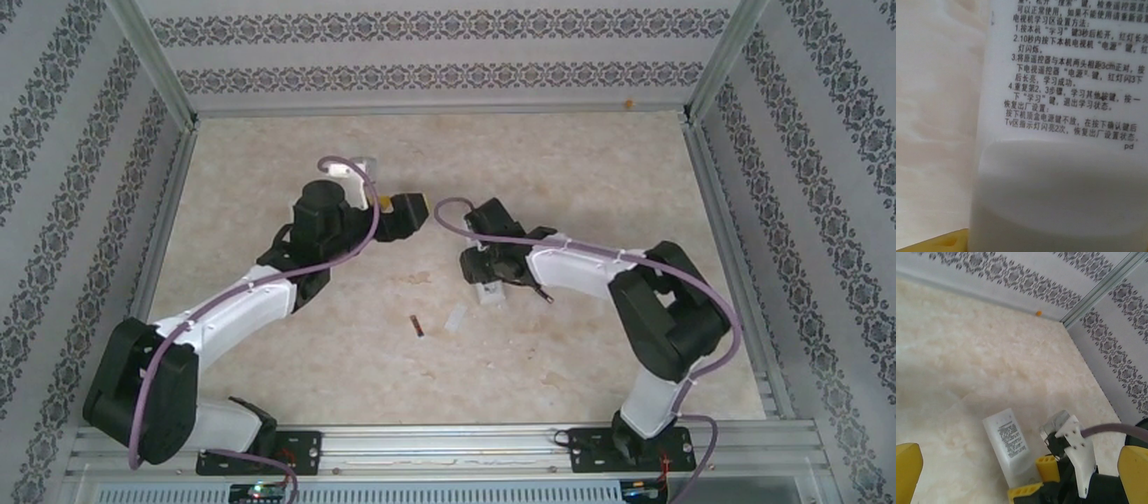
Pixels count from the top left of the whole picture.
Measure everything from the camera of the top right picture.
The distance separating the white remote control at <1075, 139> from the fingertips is 4.5 cm.
